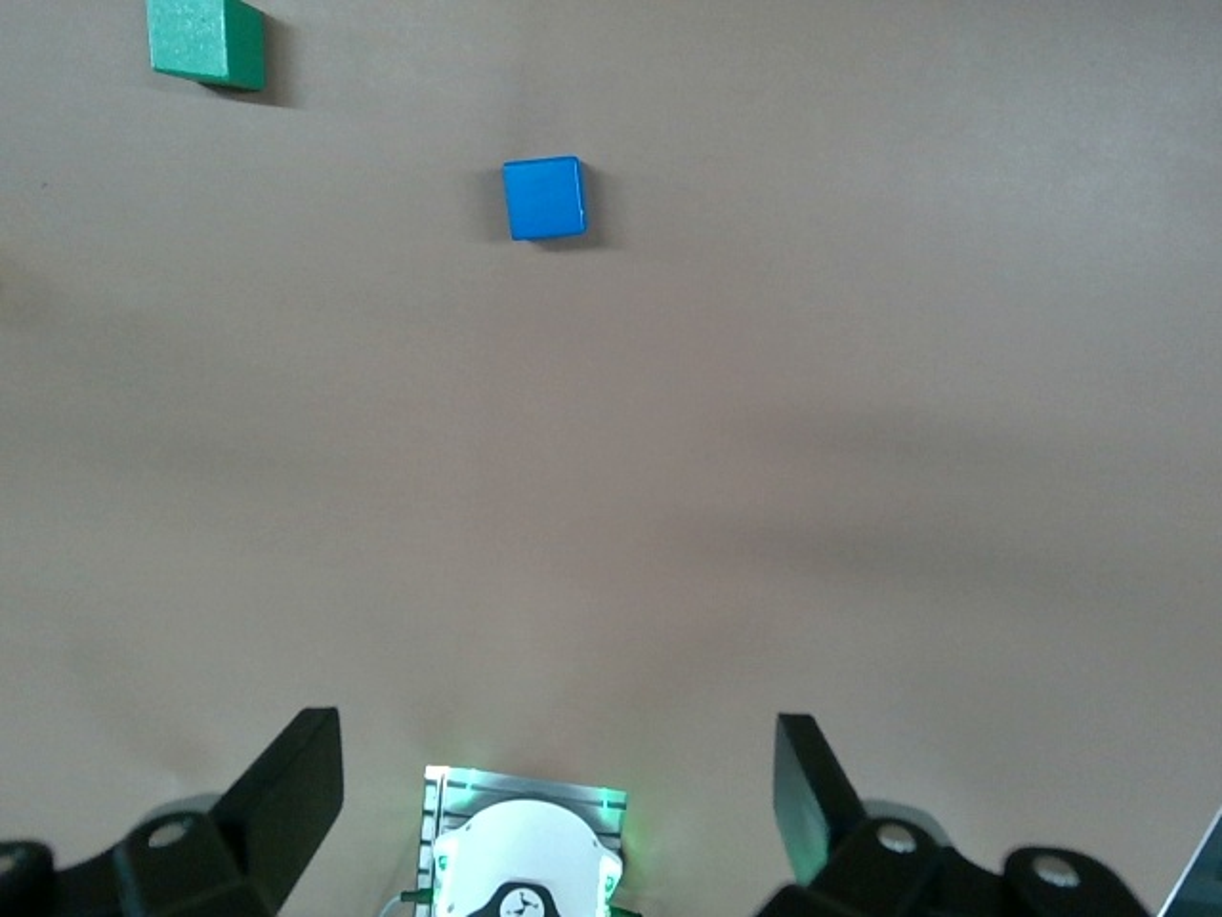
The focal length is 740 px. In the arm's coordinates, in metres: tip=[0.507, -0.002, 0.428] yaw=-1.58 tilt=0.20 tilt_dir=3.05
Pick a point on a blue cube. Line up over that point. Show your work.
Blue cube: at (545, 199)
Spot straight below the gripper: (605, 364)
Offset right in the picture ~ -0.037 m
Offset up in the picture ~ 0.122 m
Picture right, in the arm's axes = (cos(yaw), sin(yaw)) = (cos(-1.58), sin(-1.58)) = (-0.009, -1.000)
Picture up, in the arm's axes = (-sin(yaw), cos(yaw)) = (1.000, -0.009)
Move = offset right * picture right + offset up * picture up = -0.037 * (-0.009, -1.000) + 0.122 * (1.000, -0.009) = (0.122, 0.036) m
New position = tip + move = (0.507, -0.002) + (0.122, 0.036) = (0.629, 0.034) m
Distance to move = sqrt(0.122**2 + 0.036**2) = 0.127 m
Already lined up (within 0.02 m)? 0.127 >= 0.02, so no
